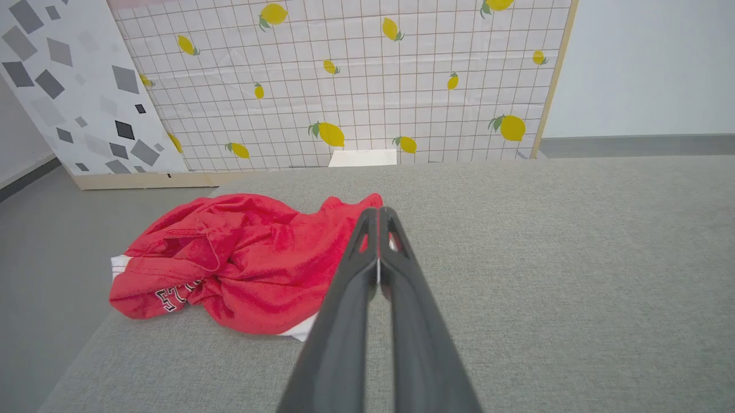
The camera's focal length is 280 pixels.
Can you see the garment?
Yes
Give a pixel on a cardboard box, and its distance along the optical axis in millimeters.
Not in this picture
Report the depth value at the point at (200, 165).
Roughly 1078 millimeters
How do the point at (55, 215) and the point at (305, 205) compare, which is closer to the camera?
The point at (305, 205)
